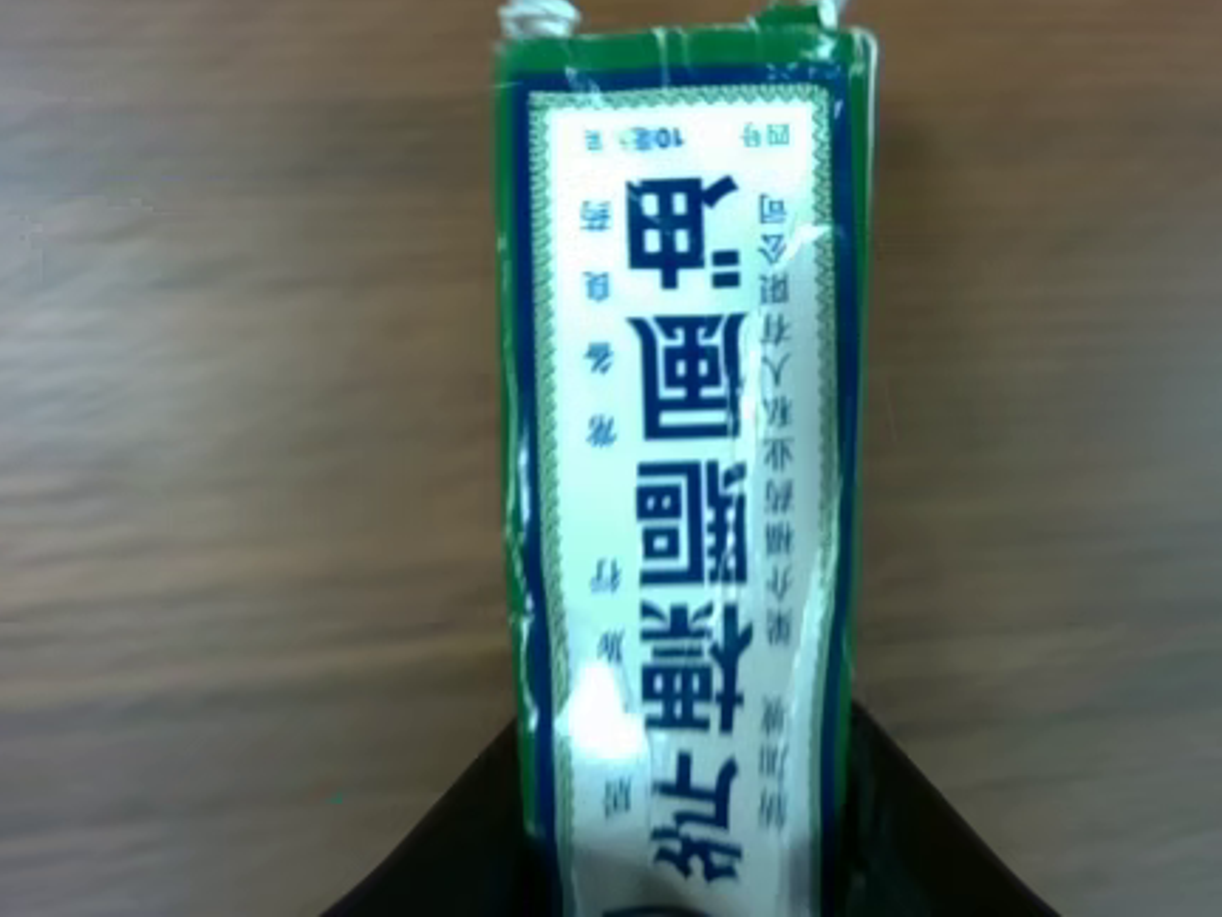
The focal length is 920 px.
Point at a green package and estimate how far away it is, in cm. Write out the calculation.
Position in the image: (683, 134)
Edges: (504, 447), (855, 447)
Size in pixels = 855 − 504 = 351 px
Actual size ≈ 2.6 cm
Distance = focal length × actual size / size in pixels = 920 × 2.6 / 351 = 6.8 cm
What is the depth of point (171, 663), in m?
0.098
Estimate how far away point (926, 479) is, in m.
0.107
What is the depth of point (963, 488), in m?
0.107
